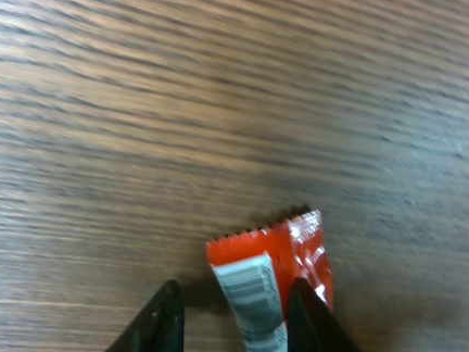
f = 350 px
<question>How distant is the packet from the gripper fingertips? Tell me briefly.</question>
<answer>Straight-line range from the fingertips to the packet: 0.5 inches.</answer>
